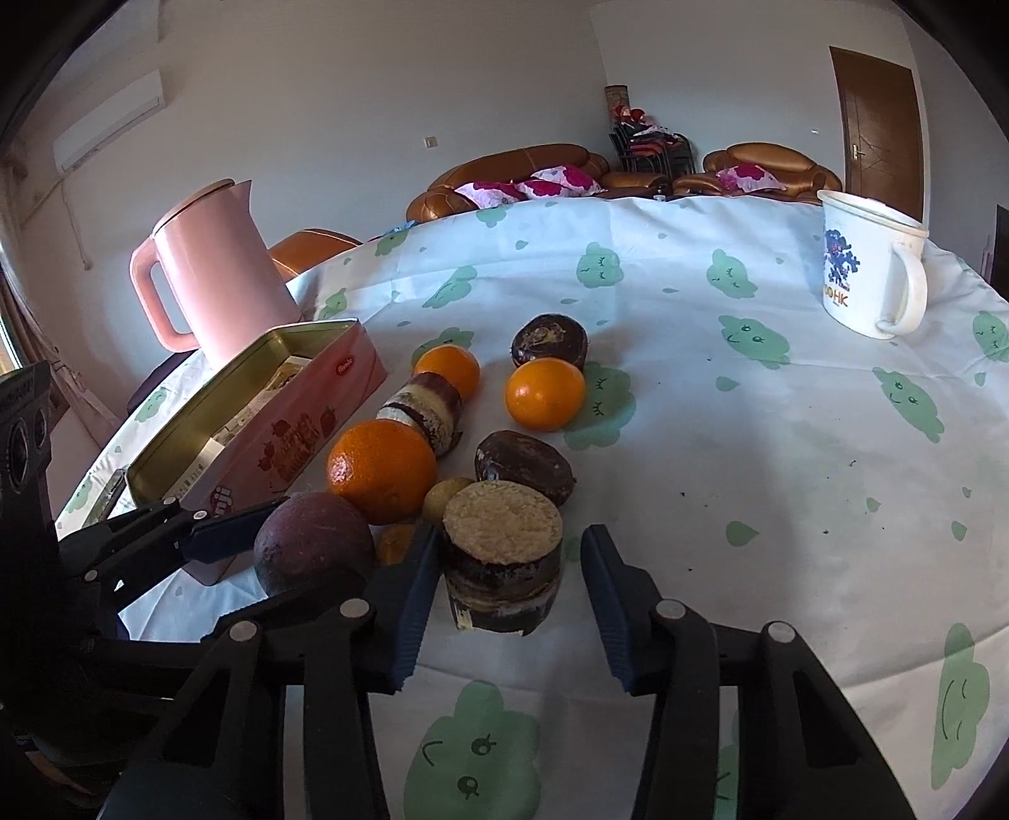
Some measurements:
The photo shows the orange @ [544, 394], relative to the pink kettle, on the right.
Against the pink kettle, in depth from the camera, the orange @ [544, 394] is closer.
